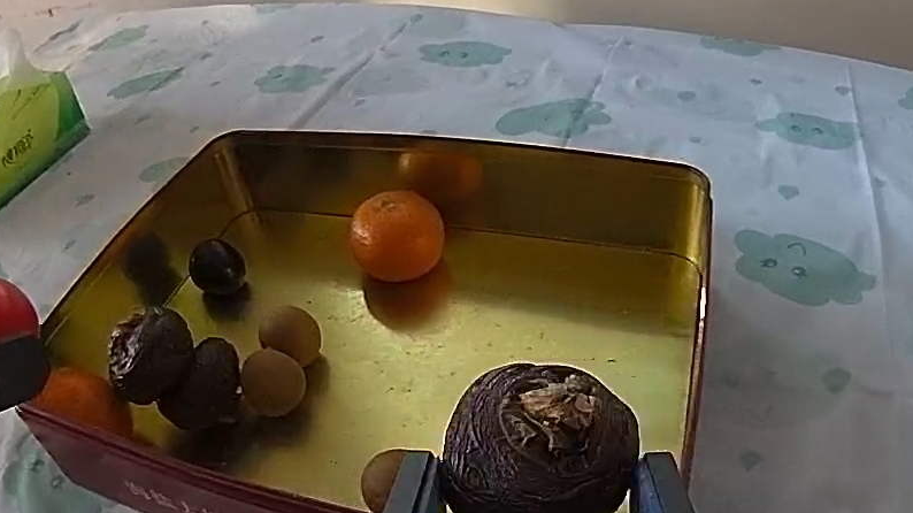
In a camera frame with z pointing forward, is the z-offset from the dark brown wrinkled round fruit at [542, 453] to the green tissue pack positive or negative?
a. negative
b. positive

b

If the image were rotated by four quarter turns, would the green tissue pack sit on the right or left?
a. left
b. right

a

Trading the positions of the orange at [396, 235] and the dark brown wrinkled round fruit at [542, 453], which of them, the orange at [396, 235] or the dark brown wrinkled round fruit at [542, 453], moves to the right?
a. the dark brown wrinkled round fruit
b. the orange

b

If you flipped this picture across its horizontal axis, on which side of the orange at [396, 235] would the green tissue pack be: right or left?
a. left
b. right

a

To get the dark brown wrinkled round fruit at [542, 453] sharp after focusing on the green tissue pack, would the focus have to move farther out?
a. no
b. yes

a

